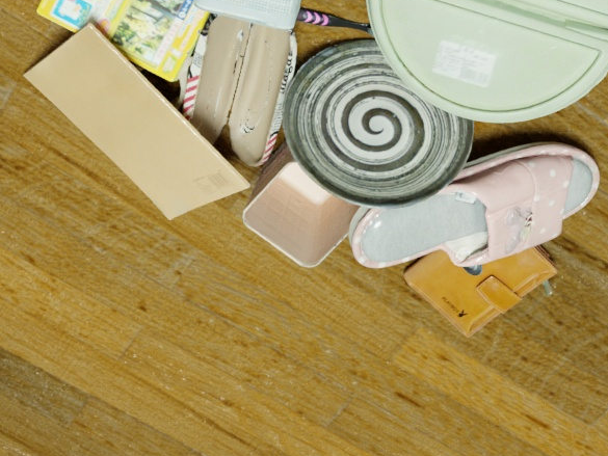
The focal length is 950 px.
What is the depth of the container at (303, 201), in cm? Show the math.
Opposite edges: (264, 166), (345, 238)
Physical size ≈ 10.7 cm
Size in the image = sqrt((345 - 264)^2 + (238 - 166)^2) = 108 px
Depth = focal length * physical size / size in the image = 950 * 10.7 / 108 = 94.1 cm
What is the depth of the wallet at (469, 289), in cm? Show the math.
Opposite edges: (441, 314), (541, 247)
Physical size ≈ 12.9 cm
Size in the image = sqrt((541 - 441)^2 + (314 - 247)^2) = 120 px
Depth = focal length * physical size / size in the image = 950 * 12.9 / 120 = 102.1 cm
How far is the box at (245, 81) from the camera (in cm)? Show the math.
Opposite edges: (282, 29), (248, 166)
Physical size ≈ 13.5 cm
Size in the image = sqrt((282 - 248)^2 + (166 - 29)^2) = 141 px
Depth = focal length * physical size / size in the image = 950 * 13.5 / 141 = 91.0 cm
